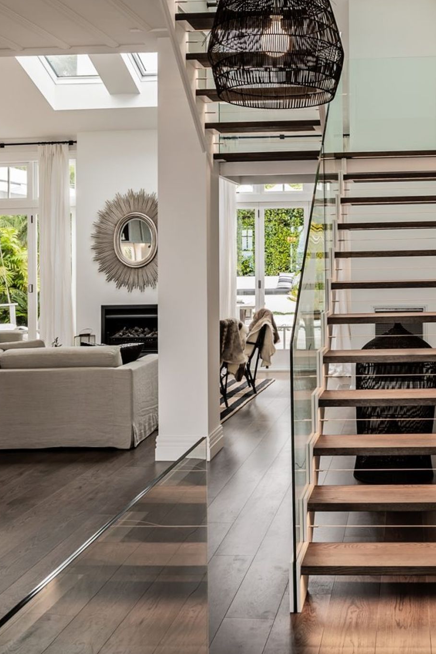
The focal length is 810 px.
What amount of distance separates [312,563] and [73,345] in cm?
837

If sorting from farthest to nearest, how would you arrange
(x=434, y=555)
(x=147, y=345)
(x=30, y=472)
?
(x=147, y=345) → (x=30, y=472) → (x=434, y=555)

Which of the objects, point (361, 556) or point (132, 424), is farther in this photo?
point (132, 424)

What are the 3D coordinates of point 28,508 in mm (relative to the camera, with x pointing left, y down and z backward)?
(1150, 1103, -4996)

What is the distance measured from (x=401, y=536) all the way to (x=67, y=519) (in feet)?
6.16

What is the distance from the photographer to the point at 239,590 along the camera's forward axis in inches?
145

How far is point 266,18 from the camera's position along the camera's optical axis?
3832 millimetres

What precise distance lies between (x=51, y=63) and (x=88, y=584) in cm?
1070

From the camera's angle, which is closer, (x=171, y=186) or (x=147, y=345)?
(x=171, y=186)

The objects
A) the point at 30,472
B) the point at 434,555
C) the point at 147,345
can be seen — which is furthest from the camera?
the point at 147,345

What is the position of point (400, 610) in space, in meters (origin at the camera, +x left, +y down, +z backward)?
(-0.77, 1.20, -3.50)

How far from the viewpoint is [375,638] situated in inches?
127

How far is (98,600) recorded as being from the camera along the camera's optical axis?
4.80 feet

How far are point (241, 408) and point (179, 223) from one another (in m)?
3.10

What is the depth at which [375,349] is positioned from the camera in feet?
17.0

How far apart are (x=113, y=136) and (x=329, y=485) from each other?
324 inches

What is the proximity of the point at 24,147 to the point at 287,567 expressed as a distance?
9.50 m

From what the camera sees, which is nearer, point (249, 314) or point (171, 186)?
point (171, 186)

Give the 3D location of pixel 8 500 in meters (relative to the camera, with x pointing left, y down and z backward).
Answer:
(1.32, 1.10, -5.20)

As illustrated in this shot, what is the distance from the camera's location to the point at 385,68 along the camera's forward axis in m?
7.87

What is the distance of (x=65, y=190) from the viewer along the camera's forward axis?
1185 centimetres

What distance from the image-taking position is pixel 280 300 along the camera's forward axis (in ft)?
40.8

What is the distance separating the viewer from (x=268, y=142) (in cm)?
665
